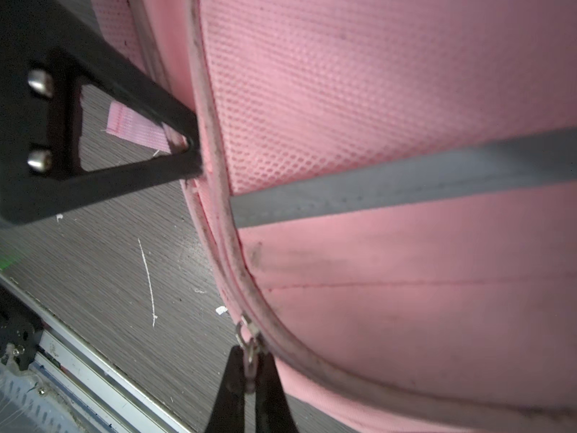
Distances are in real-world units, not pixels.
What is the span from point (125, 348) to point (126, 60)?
25.2 centimetres

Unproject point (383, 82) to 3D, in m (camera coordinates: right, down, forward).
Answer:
(0.022, -0.030, 0.062)

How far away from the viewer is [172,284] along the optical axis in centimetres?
20.6

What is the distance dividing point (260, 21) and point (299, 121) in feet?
0.09

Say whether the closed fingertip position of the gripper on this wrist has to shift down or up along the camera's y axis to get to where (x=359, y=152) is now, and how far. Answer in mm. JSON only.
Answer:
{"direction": "up", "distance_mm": 66}

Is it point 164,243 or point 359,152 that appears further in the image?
point 164,243

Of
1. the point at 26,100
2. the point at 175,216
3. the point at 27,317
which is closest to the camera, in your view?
the point at 26,100

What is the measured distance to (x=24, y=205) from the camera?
0.198 feet

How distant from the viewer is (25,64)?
0.06m

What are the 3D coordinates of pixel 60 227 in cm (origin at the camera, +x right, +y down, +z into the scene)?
(-23.2, 1.1, 21.5)

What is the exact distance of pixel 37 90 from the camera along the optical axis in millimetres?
59

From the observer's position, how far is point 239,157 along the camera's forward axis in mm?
75

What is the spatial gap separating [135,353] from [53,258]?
0.13 meters

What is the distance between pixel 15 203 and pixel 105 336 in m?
0.23

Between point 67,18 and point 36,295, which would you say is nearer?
point 67,18

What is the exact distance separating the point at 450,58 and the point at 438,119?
1.2cm

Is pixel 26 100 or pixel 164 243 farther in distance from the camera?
pixel 164 243

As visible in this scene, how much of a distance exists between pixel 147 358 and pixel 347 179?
256mm

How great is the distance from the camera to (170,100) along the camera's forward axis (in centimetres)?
8.1

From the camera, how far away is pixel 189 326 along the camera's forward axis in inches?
8.19

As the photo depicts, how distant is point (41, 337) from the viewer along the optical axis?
9.07 inches

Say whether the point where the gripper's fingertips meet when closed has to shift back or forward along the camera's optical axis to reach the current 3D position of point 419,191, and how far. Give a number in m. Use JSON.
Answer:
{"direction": "back", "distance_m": 0.029}

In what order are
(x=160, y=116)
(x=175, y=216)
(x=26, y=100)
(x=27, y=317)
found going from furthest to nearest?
(x=27, y=317) > (x=175, y=216) > (x=160, y=116) > (x=26, y=100)

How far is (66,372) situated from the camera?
0.758 feet

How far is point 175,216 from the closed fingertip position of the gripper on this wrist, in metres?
0.14

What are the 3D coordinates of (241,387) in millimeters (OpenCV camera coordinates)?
(-14, 46, 68)

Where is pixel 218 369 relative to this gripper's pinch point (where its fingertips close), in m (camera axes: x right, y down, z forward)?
(-0.047, 0.077, 0.116)
